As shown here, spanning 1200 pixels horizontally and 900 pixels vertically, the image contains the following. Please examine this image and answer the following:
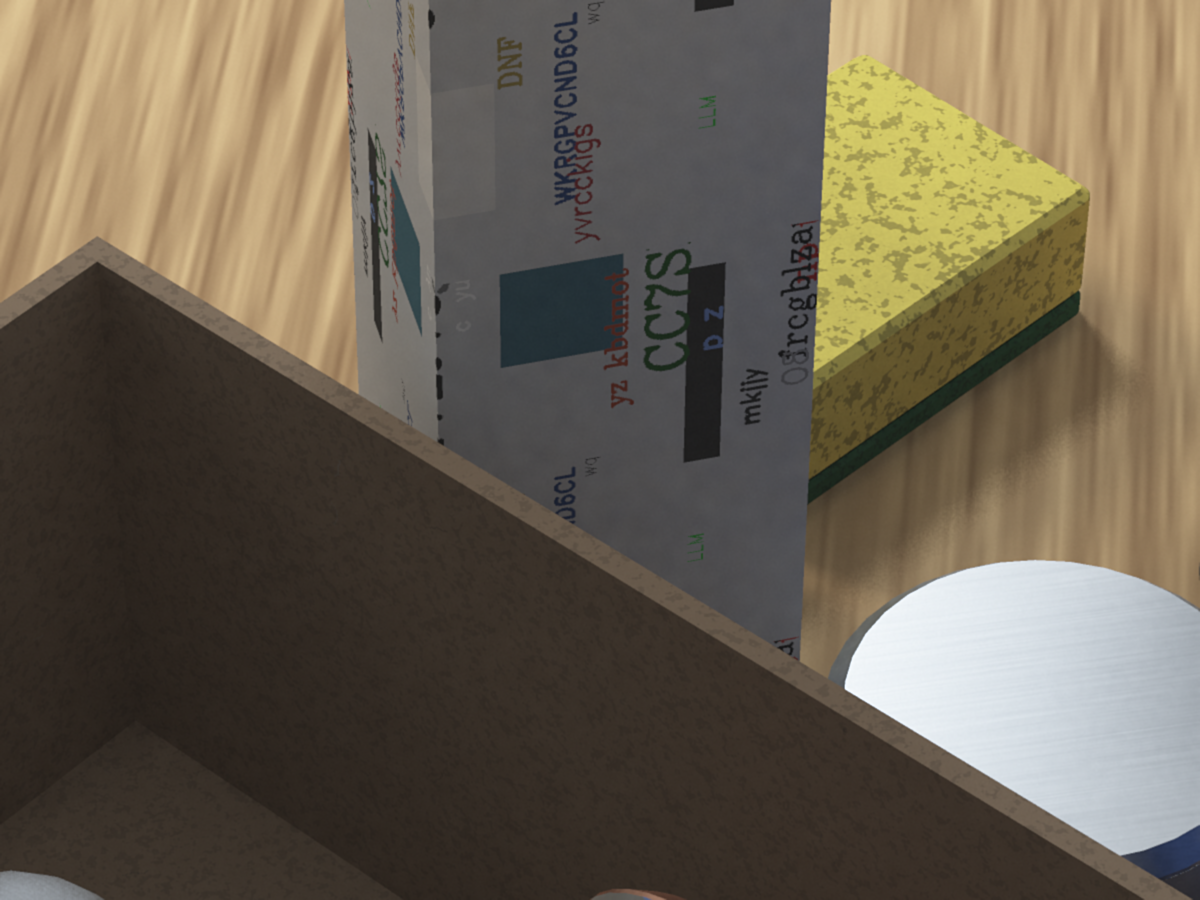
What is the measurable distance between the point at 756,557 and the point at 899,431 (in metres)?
0.119

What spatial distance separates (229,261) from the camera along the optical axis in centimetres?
106.0

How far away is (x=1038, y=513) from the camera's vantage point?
1004mm

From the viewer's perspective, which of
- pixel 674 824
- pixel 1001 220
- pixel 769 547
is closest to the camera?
pixel 674 824

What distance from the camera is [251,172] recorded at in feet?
3.548

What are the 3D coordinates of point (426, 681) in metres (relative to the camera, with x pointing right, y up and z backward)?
(-0.031, -0.041, -0.877)

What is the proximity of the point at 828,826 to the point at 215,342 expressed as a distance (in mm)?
141

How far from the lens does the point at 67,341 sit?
0.881m

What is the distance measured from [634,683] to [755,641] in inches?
1.25

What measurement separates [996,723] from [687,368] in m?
0.097

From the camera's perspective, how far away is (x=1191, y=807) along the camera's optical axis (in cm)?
89.8

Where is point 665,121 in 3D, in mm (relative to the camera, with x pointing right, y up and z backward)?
(11, 55, -829)

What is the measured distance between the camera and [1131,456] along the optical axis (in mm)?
1017

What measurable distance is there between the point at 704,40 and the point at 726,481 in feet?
0.335

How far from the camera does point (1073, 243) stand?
40.57 inches

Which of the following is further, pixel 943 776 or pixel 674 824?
pixel 674 824

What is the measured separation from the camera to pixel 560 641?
0.841 m

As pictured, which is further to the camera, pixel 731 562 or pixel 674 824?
pixel 731 562

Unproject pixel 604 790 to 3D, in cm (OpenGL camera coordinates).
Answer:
(0.1, -5.9, -85.6)

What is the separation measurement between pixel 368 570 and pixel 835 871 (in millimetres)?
105

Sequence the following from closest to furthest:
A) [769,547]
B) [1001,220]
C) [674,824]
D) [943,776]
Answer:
[943,776] < [674,824] < [769,547] < [1001,220]

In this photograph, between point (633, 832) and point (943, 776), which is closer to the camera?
point (943, 776)

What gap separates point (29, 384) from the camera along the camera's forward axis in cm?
87.8
